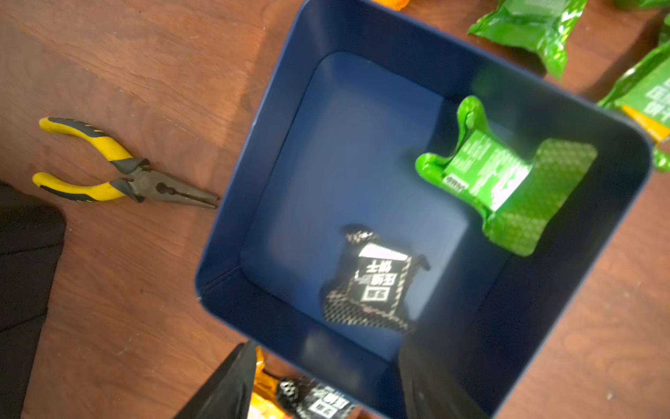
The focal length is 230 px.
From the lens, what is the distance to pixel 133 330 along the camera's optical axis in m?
0.229

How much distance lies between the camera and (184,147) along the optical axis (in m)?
0.205

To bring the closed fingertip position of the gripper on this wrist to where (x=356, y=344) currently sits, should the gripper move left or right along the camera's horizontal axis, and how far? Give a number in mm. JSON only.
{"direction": "right", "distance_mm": 21}

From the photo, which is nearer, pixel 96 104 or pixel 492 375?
pixel 492 375

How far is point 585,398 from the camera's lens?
17.8 cm

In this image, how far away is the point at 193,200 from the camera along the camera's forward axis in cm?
19.8

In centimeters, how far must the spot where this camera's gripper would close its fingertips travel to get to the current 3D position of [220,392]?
4.3

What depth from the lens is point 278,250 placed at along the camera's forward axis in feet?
0.649

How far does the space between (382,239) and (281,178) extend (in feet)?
0.309

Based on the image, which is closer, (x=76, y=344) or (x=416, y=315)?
(x=416, y=315)

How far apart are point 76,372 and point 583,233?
17.52 inches

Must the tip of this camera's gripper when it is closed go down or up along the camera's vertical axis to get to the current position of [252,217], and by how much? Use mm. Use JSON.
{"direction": "up", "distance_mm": 48}

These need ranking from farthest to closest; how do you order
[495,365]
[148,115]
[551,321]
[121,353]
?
1. [121,353]
2. [148,115]
3. [495,365]
4. [551,321]

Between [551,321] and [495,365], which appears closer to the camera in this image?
[551,321]

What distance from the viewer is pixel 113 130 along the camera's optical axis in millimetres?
213

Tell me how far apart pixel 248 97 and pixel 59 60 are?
0.191 metres

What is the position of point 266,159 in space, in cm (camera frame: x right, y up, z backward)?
(-4.8, 3.8, -17.2)

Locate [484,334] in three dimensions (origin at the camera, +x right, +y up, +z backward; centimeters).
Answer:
(10.7, -7.8, -16.2)

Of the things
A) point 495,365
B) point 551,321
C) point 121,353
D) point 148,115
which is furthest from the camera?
point 121,353

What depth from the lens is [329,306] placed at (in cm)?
18.5

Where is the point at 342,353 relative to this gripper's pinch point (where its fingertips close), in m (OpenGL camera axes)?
(0.009, -0.047, -0.081)

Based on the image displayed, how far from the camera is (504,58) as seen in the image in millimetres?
161

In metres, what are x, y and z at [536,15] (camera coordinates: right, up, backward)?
(0.125, 0.113, -0.142)

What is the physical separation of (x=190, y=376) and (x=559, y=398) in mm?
315

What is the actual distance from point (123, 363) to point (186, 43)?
29.1cm

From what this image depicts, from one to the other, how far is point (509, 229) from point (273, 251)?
0.568 ft

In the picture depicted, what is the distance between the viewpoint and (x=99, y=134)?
202 mm
